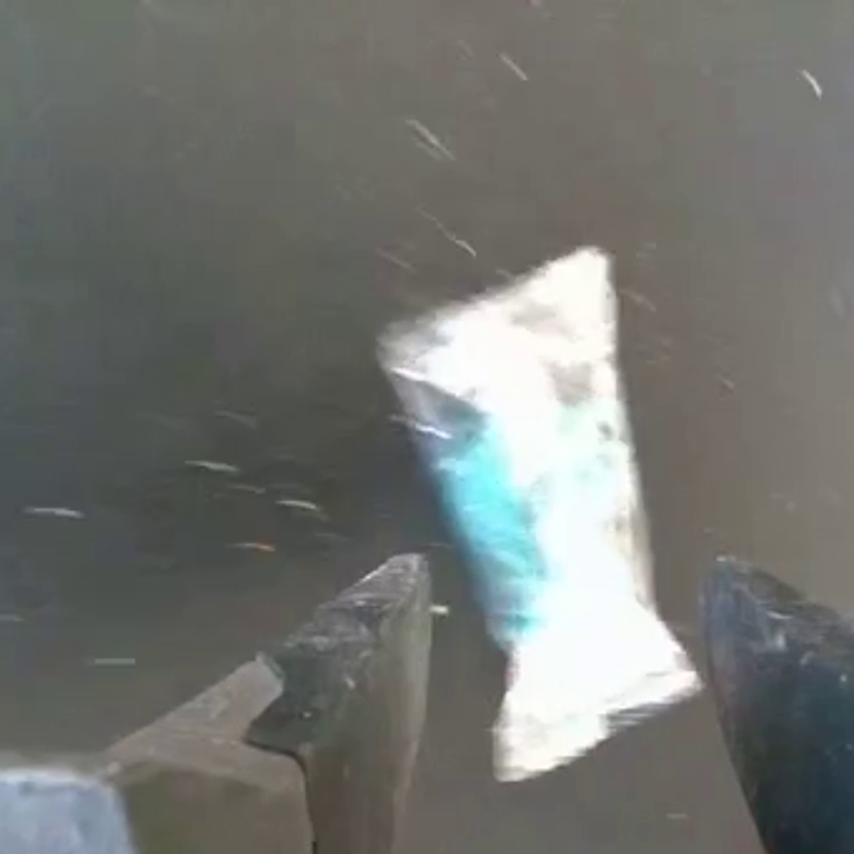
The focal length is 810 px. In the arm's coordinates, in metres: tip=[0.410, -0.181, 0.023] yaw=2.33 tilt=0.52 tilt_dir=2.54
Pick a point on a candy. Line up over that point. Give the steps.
Candy: at (534, 477)
Where the gripper would land: (493, 545)
Offset right in the image ≈ 0.006 m
Offset up in the image ≈ 0.011 m
Image right, in the arm's axes = (cos(yaw), sin(yaw)) = (cos(2.33), sin(2.33)) = (-0.688, 0.725)
Image up, in the arm's axes = (-sin(yaw), cos(yaw)) = (-0.725, -0.688)
Move = offset right × image right + offset up × image up = 0.006 × (-0.688, 0.725) + 0.011 × (-0.725, -0.688) = (-0.012, -0.003) m
New position = tip + move = (0.410, -0.181) + (-0.012, -0.003) = (0.398, -0.184) m
Length of the move = √((-0.012)² + (-0.003)²) = 0.012 m
Already lined up (within 0.02 m)? 0.012 < 0.02, so yes
